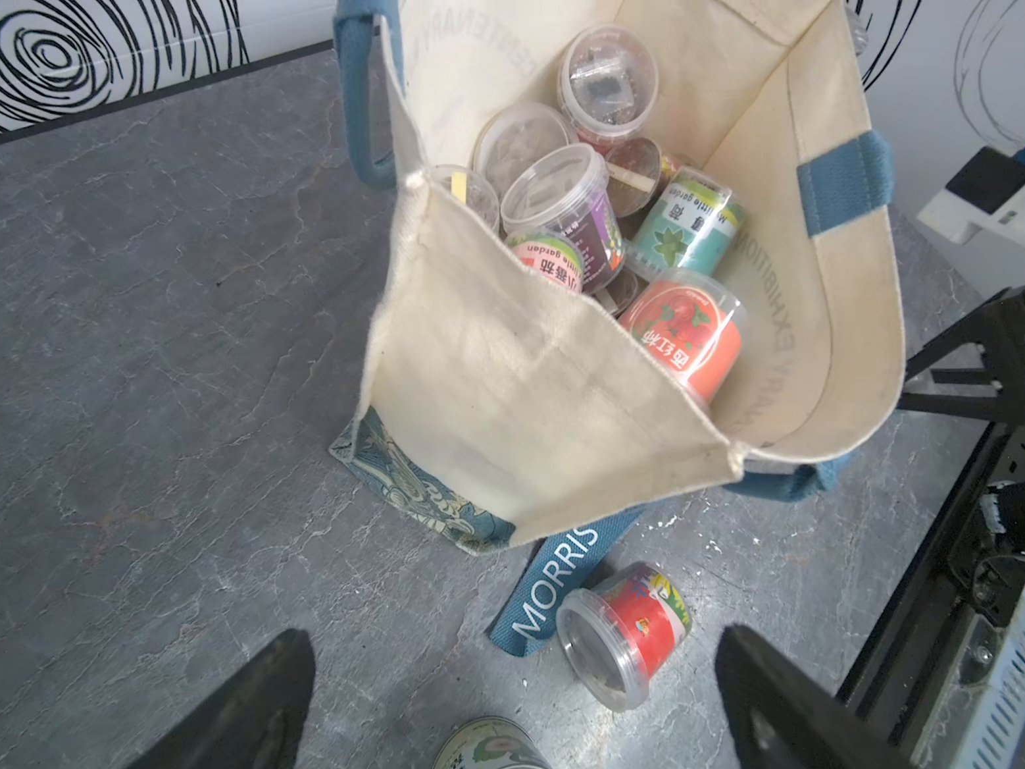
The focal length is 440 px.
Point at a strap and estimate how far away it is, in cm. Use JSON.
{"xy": [845, 179], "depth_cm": 22.6}
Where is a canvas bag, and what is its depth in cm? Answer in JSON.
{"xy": [525, 426], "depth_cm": 16.6}
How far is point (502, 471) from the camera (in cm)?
20.0
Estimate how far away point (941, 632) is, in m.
0.381
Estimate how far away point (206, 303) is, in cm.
33.1
